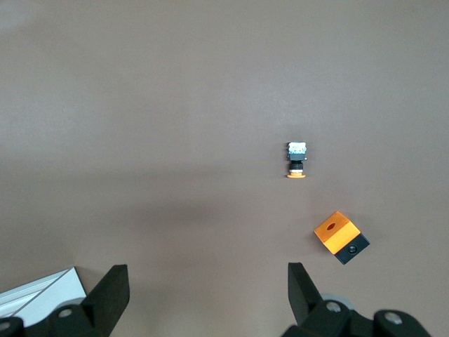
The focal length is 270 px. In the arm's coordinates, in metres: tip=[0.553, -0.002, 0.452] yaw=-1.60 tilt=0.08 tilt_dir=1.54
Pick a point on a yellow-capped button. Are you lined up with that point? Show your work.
Yellow-capped button: at (297, 159)
Where the gripper would land: (234, 172)
Error right in the image ≈ 0.133 m
Error up in the image ≈ 0.033 m
Image right, in the arm's axes = (cos(yaw), sin(yaw)) = (cos(-1.60), sin(-1.60)) = (-0.029, -1.000)
Image up, in the arm's axes = (-sin(yaw), cos(yaw)) = (1.000, -0.029)
Move = error right × image right + error up × image up = 0.133 × (-0.029, -1.000) + 0.033 × (1.000, -0.029) = (0.029, -0.134) m
Goal = tip + move = (0.553, -0.002) + (0.029, -0.134) = (0.582, -0.136) m
Distance to move = √(0.029² + (-0.134)²) = 0.137 m
Lined up (within 0.02 m)? 0.137 ≥ 0.02, so no
